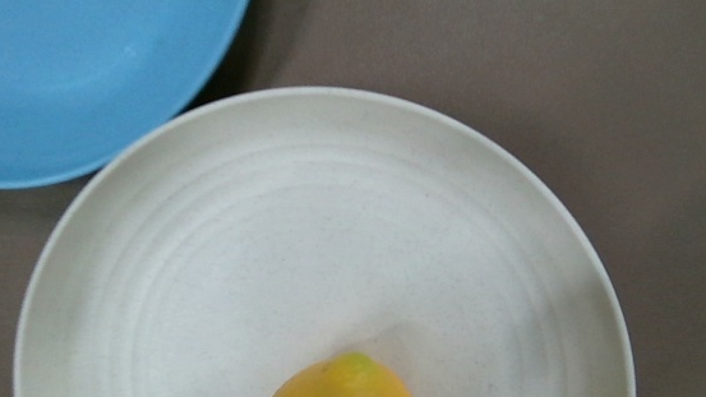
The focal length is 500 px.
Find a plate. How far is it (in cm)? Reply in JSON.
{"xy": [287, 227], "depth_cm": 18.6}
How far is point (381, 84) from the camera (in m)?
0.192
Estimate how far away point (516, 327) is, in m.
0.181
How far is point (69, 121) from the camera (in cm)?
18.5
